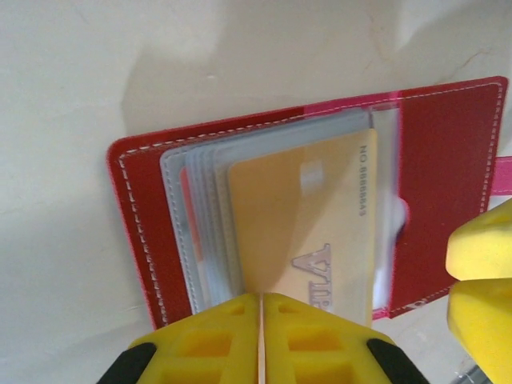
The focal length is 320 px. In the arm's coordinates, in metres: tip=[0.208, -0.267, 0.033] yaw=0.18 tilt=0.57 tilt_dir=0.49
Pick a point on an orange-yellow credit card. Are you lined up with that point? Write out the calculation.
Orange-yellow credit card: pixel (280, 216)
Spot straight below the gripper: (236, 282)
Offset right in the image ≈ 0.009 m
Offset up in the image ≈ 0.027 m
Image right, in the arm's axes = (cos(yaw), sin(yaw)) = (cos(0.18), sin(0.18)) = (0.984, 0.179)
Image up, in the arm's axes = (-sin(yaw), cos(yaw)) = (-0.179, 0.984)
Move = offset right × image right + offset up × image up = 0.009 × (0.984, 0.179) + 0.027 × (-0.179, 0.984) = (0.004, 0.028) m
Target = tip + move = (0.208, -0.267) + (0.004, 0.028) = (0.212, -0.239) m
Distance to move = √(0.004² + 0.028²) = 0.028 m
Lined up (within 0.02 m)? 0.028 ≥ 0.02, so no
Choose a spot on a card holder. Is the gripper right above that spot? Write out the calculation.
Card holder: pixel (448, 160)
Spot straight below the gripper: (236, 282)
Offset right in the image ≈ 0.099 m
Offset up in the image ≈ 0.033 m
Image right, in the arm's axes = (cos(yaw), sin(yaw)) = (cos(0.18), sin(0.18)) = (0.984, 0.179)
Image up, in the arm's axes = (-sin(yaw), cos(yaw)) = (-0.179, 0.984)
Move = offset right × image right + offset up × image up = 0.099 × (0.984, 0.179) + 0.033 × (-0.179, 0.984) = (0.092, 0.050) m
Target = tip + move = (0.208, -0.267) + (0.092, 0.050) = (0.300, -0.217) m
Distance to move = √(0.092² + 0.050²) = 0.105 m
Lined up (within 0.02 m)? 0.105 ≥ 0.02, so no
